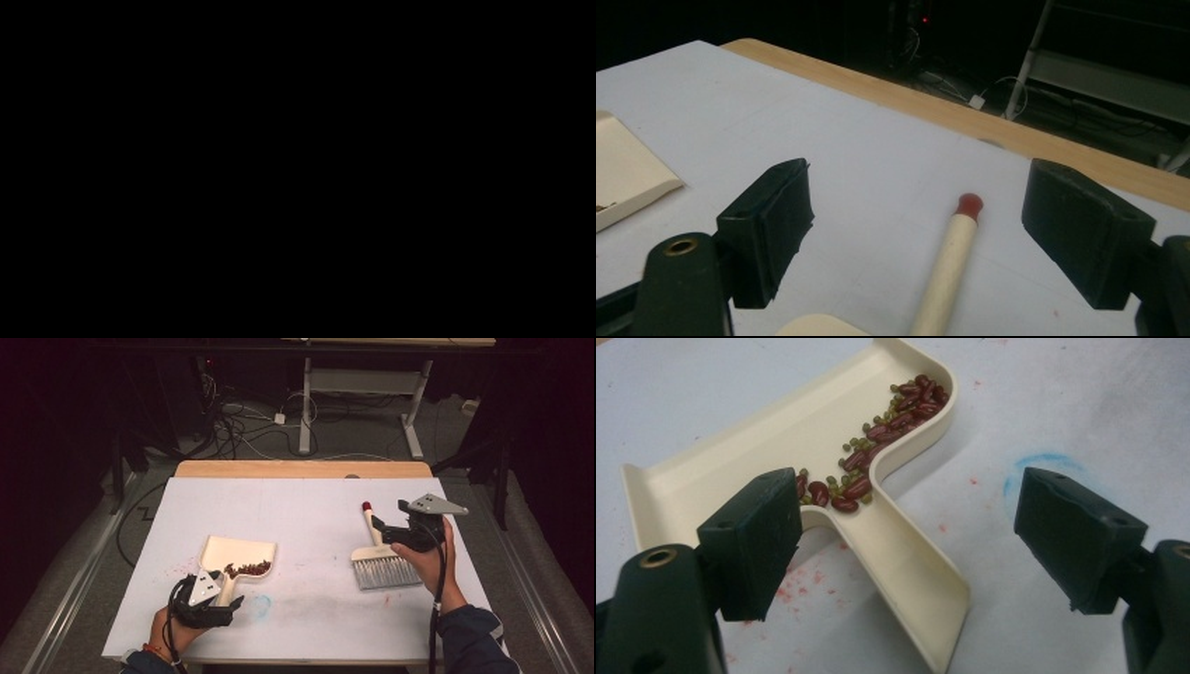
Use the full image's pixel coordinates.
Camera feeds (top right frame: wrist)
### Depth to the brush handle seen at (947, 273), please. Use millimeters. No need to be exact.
220mm

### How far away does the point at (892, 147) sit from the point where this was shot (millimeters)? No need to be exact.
345mm

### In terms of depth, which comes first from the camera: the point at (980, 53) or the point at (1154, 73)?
the point at (1154, 73)

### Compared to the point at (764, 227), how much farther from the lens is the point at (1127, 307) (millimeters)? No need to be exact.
154mm

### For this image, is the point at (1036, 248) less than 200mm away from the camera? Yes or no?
no

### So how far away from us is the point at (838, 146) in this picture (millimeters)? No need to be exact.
344mm

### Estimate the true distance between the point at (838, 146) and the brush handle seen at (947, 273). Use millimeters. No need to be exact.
189mm

